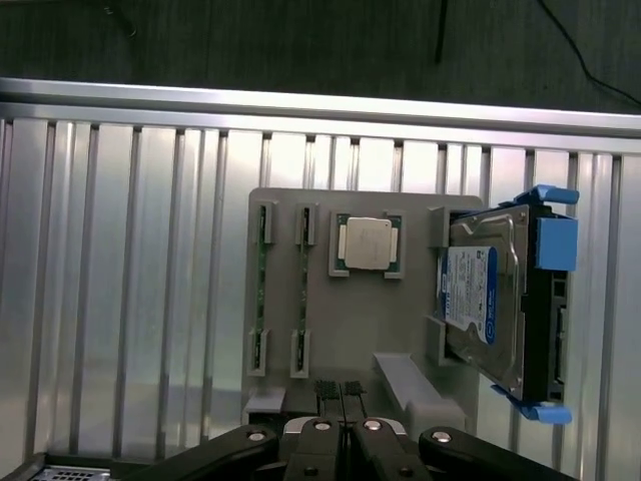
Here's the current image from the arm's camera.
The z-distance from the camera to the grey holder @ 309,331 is 34.1 centimeters.
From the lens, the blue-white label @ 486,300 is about 24.1 centimeters away.
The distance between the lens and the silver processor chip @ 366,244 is 33.4 centimeters.
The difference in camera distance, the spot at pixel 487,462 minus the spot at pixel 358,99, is -27.2 centimeters.
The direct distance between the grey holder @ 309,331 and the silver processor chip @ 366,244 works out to 8.9 centimeters.
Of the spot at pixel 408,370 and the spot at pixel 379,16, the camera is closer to the spot at pixel 408,370.
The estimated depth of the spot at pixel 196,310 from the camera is 35.6 centimeters.
